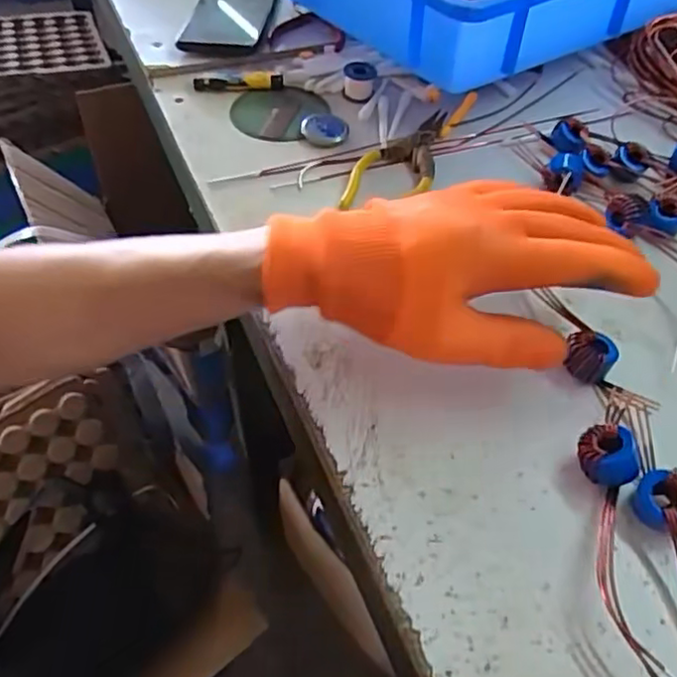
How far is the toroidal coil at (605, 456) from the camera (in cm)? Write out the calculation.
Edge pixels: (609, 423), (609, 489)
Physical size ≈ 3.4 cm
Size in pixels = 489 − 423 = 66 px
Focal length ≈ 630 px
Distance = focal length × physical size ÷ size in pixels = 630 × 3.4 ÷ 66 = 32.5 cm
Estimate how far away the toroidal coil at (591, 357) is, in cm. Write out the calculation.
Edge pixels: (589, 329), (589, 385)
Physical size ≈ 3.3 cm
Size in pixels = 385 − 329 = 56 px
Distance = focal length × physical size ÷ size in pixels = 630 × 3.3 ÷ 56 = 37.1 cm
